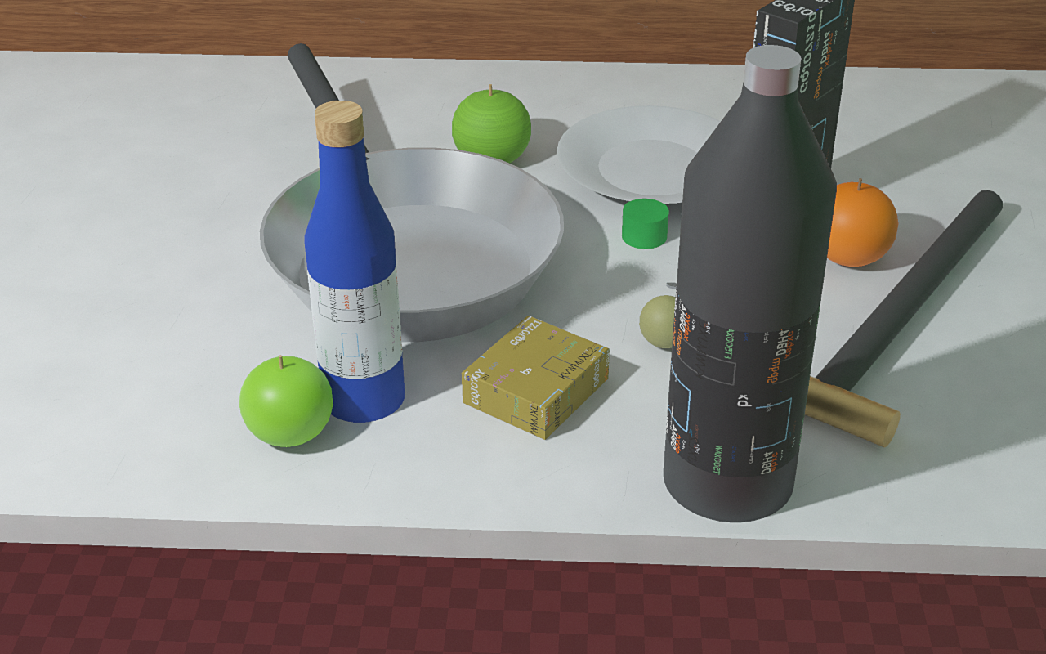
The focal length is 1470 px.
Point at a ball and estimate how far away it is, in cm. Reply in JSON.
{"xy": [658, 320], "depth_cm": 108.4}
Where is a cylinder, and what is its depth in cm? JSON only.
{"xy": [645, 223], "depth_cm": 120.1}
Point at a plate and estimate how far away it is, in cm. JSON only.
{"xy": [635, 150], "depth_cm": 133.7}
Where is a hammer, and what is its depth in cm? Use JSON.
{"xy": [887, 325], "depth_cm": 109.1}
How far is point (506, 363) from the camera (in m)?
1.048
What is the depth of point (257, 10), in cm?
156.5
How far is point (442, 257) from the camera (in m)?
1.200
